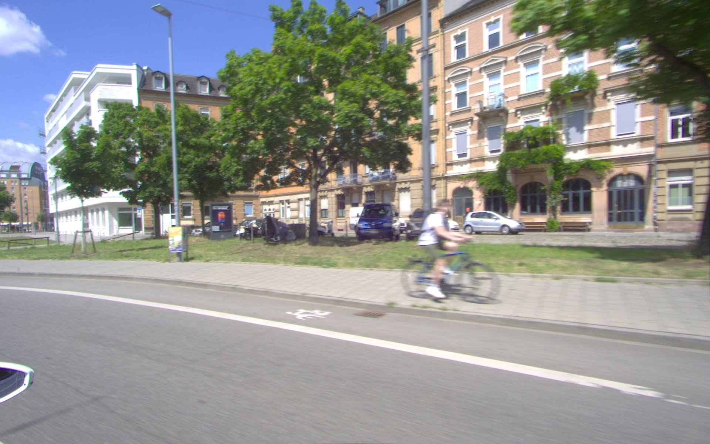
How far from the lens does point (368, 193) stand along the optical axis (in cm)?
3505

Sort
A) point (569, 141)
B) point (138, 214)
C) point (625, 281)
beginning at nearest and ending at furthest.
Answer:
point (625, 281)
point (569, 141)
point (138, 214)

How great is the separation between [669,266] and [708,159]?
55.6ft

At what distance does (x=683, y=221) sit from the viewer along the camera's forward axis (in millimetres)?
19842

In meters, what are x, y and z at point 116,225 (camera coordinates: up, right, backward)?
(0.36, -28.13, -42.79)

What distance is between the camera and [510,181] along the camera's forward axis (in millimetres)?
25217

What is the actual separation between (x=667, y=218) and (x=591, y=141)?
19.2 ft

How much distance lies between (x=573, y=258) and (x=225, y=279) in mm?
9011

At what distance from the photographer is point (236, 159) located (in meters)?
18.4

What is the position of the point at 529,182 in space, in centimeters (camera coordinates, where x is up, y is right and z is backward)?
(308, 1206, -2518)

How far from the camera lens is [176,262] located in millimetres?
13237

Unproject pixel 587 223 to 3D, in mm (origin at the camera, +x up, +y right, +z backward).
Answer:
(328, 14630, -22848)

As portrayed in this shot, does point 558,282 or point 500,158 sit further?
point 500,158

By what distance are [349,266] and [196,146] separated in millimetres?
17146

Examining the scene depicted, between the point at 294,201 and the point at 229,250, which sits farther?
the point at 294,201

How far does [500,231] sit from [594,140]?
25.6 ft

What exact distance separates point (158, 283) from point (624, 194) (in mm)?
24708

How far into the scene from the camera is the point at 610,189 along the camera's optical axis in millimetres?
22137

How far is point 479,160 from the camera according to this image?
2727 centimetres

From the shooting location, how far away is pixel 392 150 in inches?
624

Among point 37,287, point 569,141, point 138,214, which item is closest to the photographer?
point 37,287

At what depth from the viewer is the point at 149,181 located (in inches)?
1141
